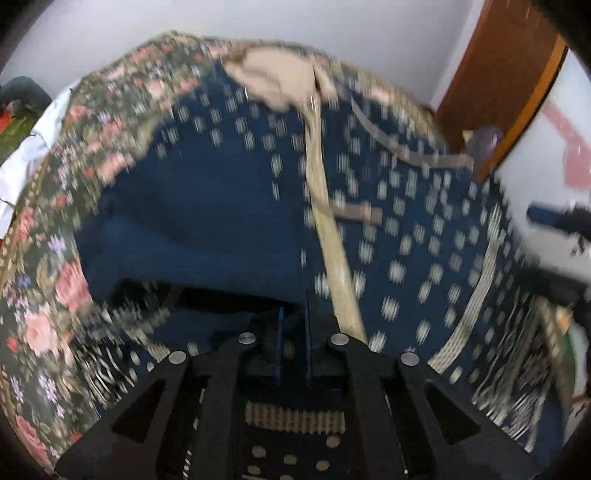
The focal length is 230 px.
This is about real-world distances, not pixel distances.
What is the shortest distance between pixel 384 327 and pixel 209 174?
0.173m

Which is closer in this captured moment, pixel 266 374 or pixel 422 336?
pixel 266 374

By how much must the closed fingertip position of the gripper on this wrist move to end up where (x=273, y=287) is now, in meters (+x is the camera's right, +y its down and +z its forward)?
(-0.013, -0.006, 0.003)

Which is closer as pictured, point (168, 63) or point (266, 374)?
point (266, 374)

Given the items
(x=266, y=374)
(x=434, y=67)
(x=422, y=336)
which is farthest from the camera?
(x=434, y=67)

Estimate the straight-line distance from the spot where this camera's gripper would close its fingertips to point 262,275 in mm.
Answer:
25

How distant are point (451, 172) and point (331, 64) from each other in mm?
341

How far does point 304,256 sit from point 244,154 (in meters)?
0.101

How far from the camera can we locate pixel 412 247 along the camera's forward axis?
16.3 cm

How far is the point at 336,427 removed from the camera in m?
0.095

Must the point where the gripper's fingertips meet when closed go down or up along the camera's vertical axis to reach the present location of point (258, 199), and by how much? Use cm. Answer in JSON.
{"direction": "up", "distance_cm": 6.5}

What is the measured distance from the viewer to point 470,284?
0.150 metres

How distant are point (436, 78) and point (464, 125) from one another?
506 mm

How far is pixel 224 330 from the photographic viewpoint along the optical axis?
121 millimetres

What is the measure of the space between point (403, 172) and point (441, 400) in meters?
0.209

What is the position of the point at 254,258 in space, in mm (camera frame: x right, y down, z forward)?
(-27, 13, 148)

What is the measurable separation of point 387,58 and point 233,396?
6.157 ft

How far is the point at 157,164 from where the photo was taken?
0.558ft

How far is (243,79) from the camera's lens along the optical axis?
0.740 ft

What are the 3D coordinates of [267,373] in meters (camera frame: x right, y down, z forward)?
(-0.009, 0.043, 0.063)

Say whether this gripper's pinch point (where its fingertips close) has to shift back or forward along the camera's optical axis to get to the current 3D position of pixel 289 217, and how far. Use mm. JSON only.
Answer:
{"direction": "forward", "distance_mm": 39}

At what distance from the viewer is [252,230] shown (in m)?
0.160

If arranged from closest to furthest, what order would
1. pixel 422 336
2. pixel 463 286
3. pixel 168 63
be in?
pixel 422 336 → pixel 463 286 → pixel 168 63

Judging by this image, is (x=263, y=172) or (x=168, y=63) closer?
(x=263, y=172)

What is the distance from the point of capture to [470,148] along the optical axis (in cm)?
116.6

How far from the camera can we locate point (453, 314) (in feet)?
0.445

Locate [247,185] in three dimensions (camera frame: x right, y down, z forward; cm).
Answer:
(-3.8, -4.2, 17.4)
